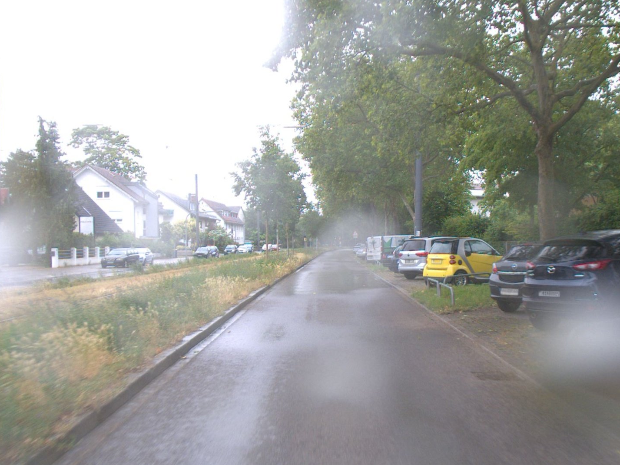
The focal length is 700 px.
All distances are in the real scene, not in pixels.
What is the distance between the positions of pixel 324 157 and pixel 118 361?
133ft

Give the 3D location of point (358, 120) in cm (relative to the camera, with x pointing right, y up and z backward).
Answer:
(316, 690, -4544)

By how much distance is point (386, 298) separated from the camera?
18.7 meters

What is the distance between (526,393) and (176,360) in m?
4.31

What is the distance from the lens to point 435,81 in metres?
22.2

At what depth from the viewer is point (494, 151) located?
2850 centimetres

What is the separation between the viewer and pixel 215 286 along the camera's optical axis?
17776 mm

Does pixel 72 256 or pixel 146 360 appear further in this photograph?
pixel 72 256

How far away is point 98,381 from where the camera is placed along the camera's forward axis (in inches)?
270

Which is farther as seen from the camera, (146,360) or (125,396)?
(146,360)

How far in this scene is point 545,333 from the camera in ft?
35.5

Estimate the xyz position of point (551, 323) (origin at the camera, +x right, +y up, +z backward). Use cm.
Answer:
(391, -140, -1122)

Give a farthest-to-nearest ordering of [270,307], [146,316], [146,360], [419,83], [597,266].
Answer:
[419,83], [270,307], [146,316], [597,266], [146,360]

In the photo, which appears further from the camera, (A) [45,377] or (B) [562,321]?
(B) [562,321]

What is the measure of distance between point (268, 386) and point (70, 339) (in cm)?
214

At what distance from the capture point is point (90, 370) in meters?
7.29

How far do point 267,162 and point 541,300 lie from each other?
24.3 metres

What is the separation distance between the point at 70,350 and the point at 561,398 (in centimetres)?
501

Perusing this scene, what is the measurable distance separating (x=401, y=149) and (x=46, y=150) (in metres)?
38.2

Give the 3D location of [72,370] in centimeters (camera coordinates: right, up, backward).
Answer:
(-239, -133, -717)

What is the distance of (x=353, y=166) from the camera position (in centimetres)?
4817

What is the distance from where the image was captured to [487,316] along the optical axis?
13617mm

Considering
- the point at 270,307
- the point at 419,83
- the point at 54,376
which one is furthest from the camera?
the point at 419,83
